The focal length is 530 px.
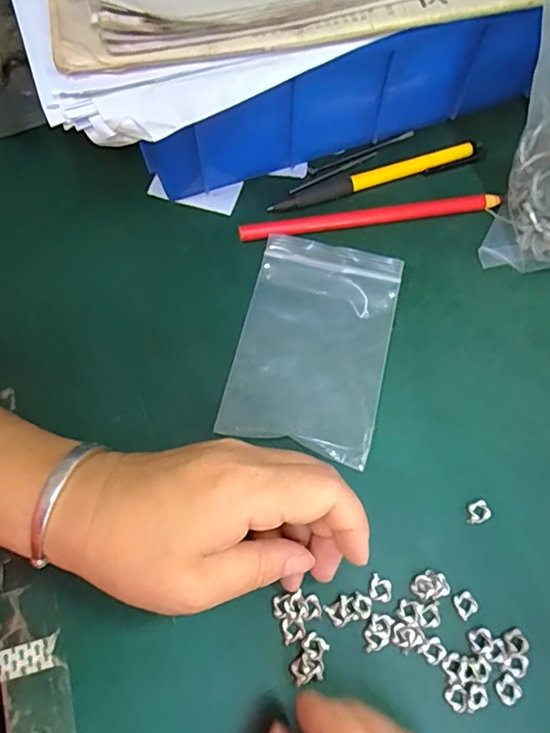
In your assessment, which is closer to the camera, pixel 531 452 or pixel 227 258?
pixel 531 452

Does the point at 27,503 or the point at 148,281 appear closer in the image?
the point at 27,503

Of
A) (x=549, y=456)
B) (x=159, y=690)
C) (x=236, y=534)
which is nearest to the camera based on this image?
(x=236, y=534)

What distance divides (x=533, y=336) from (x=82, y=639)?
277 millimetres

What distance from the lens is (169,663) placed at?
0.240m

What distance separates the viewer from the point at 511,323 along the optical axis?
298mm

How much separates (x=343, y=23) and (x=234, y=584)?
24.7 centimetres

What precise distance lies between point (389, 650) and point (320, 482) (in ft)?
0.320

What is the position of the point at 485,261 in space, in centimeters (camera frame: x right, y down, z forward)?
(12.4, -6.2, 30.9)

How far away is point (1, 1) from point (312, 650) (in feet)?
1.210

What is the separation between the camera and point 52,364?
292 millimetres

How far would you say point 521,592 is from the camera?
0.822 feet

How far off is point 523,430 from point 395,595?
108 millimetres

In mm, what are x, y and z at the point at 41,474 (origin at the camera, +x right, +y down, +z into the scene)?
(-92, 43, 210)

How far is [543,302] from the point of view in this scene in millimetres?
302

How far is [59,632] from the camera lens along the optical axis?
0.800ft

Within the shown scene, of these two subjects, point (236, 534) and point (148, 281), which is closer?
point (236, 534)

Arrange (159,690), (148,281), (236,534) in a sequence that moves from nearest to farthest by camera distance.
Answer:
(236,534) < (159,690) < (148,281)

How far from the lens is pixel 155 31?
0.227 meters

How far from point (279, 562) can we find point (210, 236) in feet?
0.621

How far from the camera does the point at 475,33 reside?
10.98 inches

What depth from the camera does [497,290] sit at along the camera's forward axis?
1.001ft

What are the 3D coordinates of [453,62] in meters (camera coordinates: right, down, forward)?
(0.100, -0.170, 0.294)
